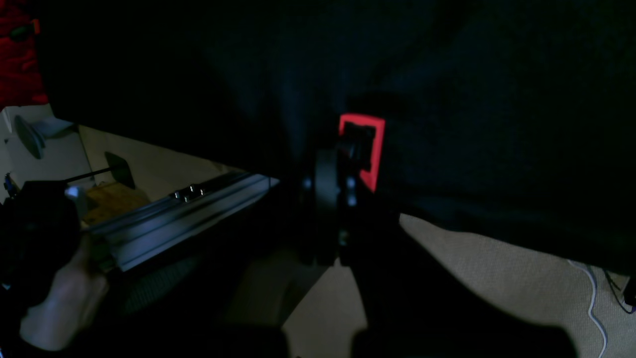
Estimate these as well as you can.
**Question:** What is the depth value of the spot at pixel (420,128)? Report lengths in centimeters. Just the number.
**Answer:** 14.7

**Question:** From where this photo was taken, how far away is the spot at pixel (364,43)? Report lengths in centimeters. Just the number.
**Answer:** 14.9

**Question:** Can you estimate how far the spot at pixel (420,128) is from the spot at pixel (390,14)? Report lengths in centimeters. Just the number.
**Answer:** 6.0

**Question:** If I'm looking through this camera, how far away is the spot at pixel (390,14)? Report lengths in centimeters. Just the number.
**Answer:** 13.7

**Question:** For this image, determine the depth of the spot at pixel (240,53). Report lengths in centimeters. Just the number.
**Answer:** 20.9

**Question:** In the actual world, the spot at pixel (463,123) is how far from the spot at pixel (364,43)? Report lengths in centimeters. Just the number.
**Answer:** 6.9

**Question:** From the camera's point of view, how much farther is the spot at pixel (137,175) than the spot at pixel (619,92)? Report lengths in centimeters. Just the number.
**Answer:** 174.5

